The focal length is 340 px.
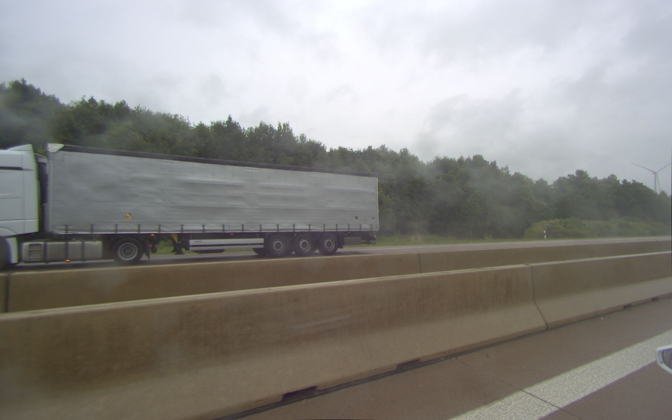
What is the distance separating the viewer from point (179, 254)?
182 inches

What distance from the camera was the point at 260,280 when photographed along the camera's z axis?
508 centimetres

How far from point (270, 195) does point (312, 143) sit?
52748mm

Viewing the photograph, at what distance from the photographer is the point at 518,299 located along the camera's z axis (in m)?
4.56

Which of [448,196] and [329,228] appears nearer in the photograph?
[329,228]

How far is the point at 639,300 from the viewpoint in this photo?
5.99m

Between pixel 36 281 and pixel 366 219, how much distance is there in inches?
522

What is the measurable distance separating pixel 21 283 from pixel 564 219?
2351 inches

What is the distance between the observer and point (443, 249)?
7.14 m

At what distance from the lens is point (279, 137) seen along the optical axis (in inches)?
2060

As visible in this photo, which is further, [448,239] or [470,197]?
[470,197]

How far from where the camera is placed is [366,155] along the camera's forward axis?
68991mm

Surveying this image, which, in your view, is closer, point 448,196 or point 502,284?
point 502,284

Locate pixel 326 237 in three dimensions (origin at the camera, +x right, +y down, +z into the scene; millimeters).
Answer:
(-561, 1151, 16510)

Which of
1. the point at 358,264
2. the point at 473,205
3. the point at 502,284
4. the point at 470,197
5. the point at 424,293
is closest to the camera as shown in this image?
the point at 424,293

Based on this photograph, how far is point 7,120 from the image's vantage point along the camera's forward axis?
34.9 metres

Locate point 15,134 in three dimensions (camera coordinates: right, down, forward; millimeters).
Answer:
(-33319, -7780, 35578)

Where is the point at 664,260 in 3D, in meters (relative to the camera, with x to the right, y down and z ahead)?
(6.93, 0.99, 7.32)

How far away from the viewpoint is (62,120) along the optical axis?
38.2 meters

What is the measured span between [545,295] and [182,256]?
16.6 ft

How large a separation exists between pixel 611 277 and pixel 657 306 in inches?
32.0

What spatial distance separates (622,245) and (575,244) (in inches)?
117

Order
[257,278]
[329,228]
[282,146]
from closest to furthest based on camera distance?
[257,278], [329,228], [282,146]
